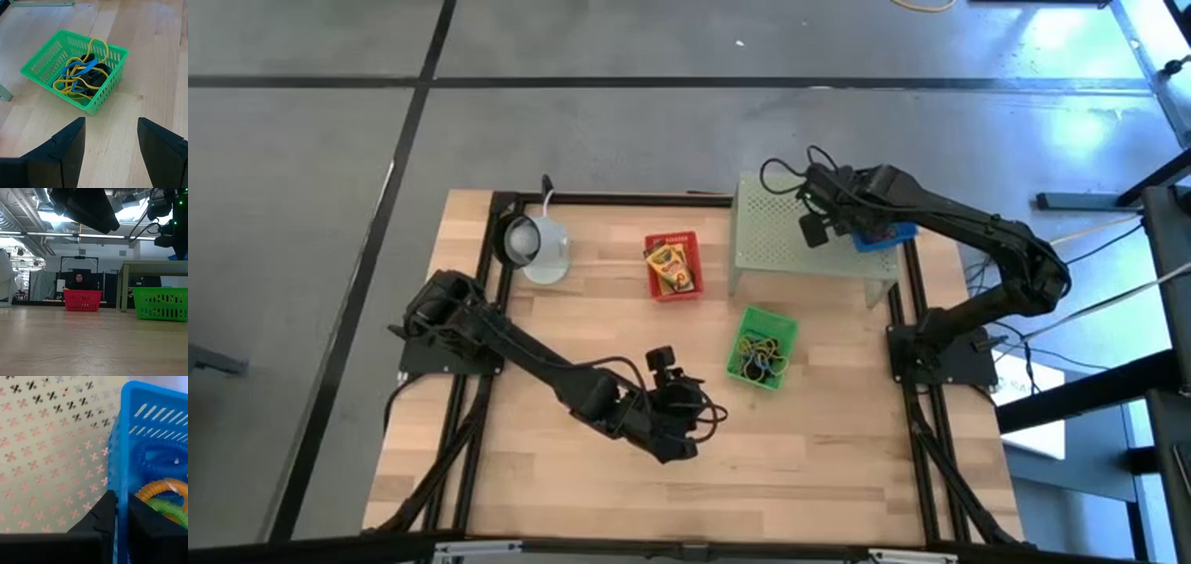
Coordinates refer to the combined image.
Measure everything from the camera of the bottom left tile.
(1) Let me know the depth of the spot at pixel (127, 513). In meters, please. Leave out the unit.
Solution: 0.086
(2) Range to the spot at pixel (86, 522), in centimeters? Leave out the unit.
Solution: 6.5
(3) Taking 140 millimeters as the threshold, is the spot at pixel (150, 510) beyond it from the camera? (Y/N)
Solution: N
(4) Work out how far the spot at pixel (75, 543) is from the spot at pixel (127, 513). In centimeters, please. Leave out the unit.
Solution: 5.6
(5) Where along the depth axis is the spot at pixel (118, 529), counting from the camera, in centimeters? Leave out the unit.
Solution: 8.4
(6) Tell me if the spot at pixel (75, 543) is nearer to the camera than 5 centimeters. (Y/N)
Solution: Y
